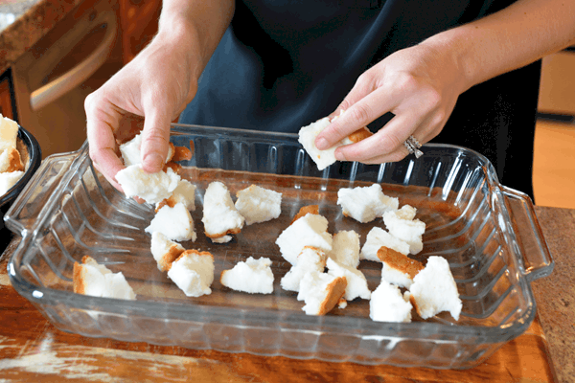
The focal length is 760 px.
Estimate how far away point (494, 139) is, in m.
0.69
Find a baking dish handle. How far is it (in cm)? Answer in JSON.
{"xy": [529, 235], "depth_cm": 53.7}
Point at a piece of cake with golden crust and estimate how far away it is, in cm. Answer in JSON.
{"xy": [435, 290], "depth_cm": 52.2}
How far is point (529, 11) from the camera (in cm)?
60.0
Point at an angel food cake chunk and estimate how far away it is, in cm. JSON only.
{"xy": [331, 151], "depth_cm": 55.3}
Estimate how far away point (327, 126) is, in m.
0.55
